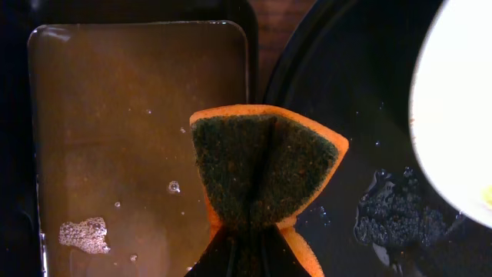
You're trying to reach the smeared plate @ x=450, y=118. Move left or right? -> right
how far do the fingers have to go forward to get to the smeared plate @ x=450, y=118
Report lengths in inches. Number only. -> 4.2
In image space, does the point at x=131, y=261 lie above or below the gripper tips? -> below
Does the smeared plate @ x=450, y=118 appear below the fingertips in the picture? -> no
